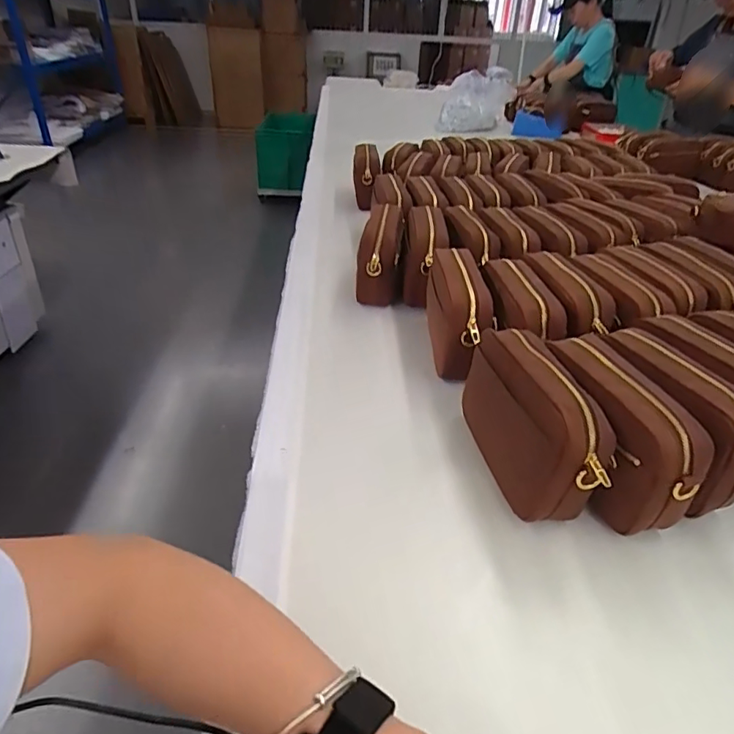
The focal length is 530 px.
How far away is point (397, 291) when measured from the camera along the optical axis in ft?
2.78

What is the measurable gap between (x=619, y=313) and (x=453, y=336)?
0.661ft

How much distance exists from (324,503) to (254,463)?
121 millimetres

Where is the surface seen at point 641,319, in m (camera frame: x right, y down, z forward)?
(0.312, -0.055, 0.602)

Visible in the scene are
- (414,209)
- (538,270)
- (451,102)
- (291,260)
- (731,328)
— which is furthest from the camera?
(451,102)

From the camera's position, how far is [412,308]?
34.08 inches

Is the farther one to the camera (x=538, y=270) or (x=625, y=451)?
(x=538, y=270)

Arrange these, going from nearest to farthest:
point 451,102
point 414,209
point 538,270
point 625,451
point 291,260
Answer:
point 625,451, point 538,270, point 414,209, point 291,260, point 451,102

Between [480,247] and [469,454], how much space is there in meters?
0.35

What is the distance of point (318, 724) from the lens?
25.8cm

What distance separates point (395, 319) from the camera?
85.6 cm

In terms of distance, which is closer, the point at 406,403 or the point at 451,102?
the point at 406,403

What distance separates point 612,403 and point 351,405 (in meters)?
0.33

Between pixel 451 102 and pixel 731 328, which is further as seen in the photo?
pixel 451 102

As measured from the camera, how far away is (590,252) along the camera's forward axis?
0.79 meters

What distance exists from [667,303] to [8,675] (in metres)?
0.70

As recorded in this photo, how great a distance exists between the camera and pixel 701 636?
1.455ft

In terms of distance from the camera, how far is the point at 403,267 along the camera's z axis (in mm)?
809

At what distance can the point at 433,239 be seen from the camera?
80.9 cm

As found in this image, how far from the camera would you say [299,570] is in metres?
0.59

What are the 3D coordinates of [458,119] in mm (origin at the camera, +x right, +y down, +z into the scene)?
(362, -983, 2103)

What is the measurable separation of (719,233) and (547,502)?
58.0 centimetres

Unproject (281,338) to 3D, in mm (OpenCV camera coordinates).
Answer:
(-129, -44, 799)
